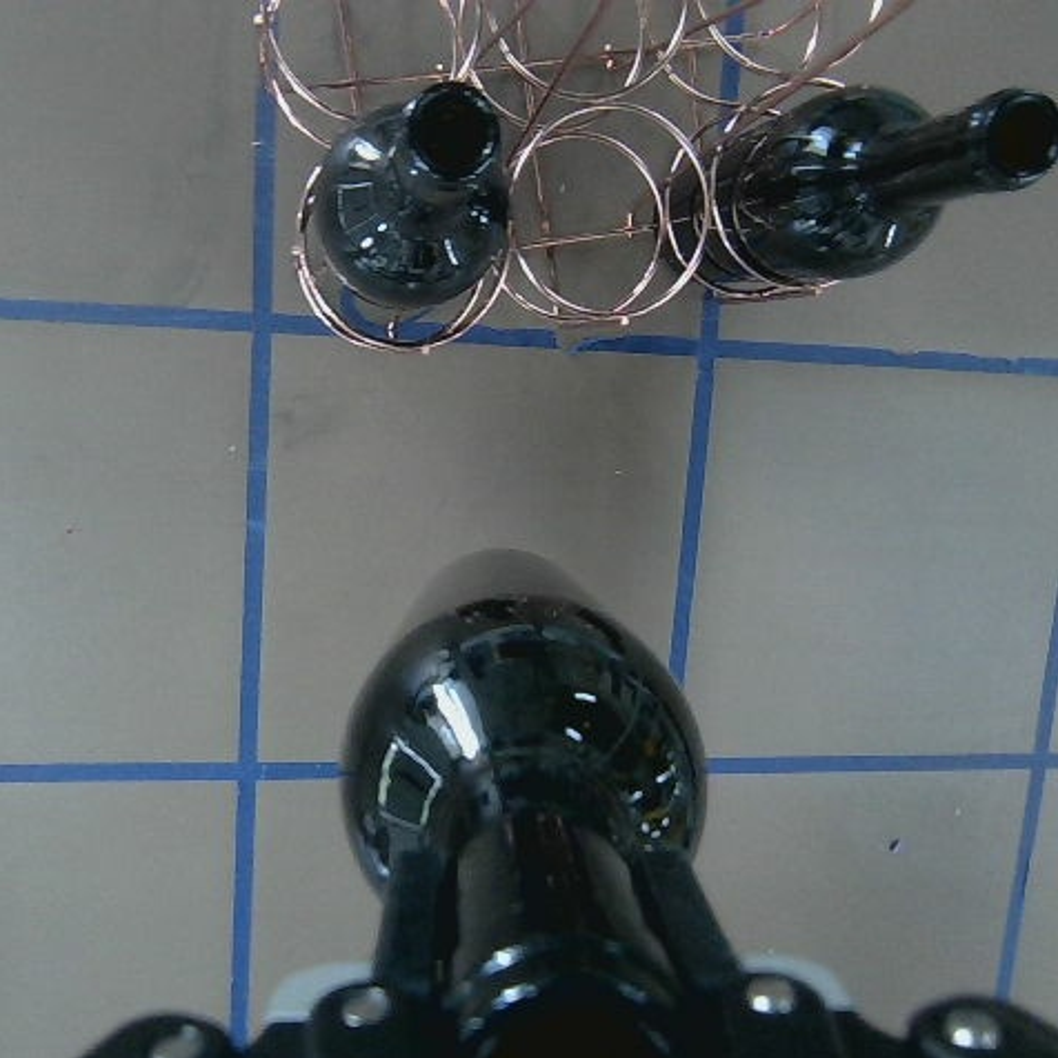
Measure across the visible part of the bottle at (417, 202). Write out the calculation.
Real size: about 6.8 cm
Edge pixels: (383, 109), (453, 296)
Apparent size = sqrt((453 - 383)^2 + (296 - 109)^2) = 200 px
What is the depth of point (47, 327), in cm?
50.4
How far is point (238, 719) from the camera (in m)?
0.551
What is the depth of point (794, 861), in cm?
61.7
